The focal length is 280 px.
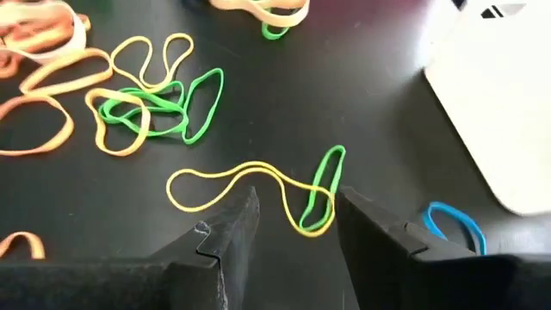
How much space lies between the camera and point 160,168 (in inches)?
8.73

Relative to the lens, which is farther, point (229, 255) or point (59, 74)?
point (59, 74)

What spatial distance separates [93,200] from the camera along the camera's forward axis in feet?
0.671

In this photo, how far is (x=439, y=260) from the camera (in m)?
0.056

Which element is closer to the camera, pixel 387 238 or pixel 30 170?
pixel 387 238

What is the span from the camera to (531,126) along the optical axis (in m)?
0.205

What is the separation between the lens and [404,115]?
278 mm

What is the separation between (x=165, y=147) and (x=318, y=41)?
0.653 ft

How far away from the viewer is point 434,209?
0.771 ft

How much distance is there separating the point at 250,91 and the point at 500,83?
0.209m

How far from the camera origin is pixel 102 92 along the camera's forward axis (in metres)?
0.237

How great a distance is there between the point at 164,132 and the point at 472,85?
0.271 meters

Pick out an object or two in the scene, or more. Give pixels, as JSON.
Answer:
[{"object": "yellow band", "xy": [229, 172]}]

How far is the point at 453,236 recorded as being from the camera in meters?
0.227

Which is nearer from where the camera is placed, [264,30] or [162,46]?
[162,46]

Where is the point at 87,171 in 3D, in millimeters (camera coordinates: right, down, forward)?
(-143, 15, 213)

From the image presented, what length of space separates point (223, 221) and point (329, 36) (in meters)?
0.294

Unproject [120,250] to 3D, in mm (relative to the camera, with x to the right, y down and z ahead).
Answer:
(-106, 67, 192)
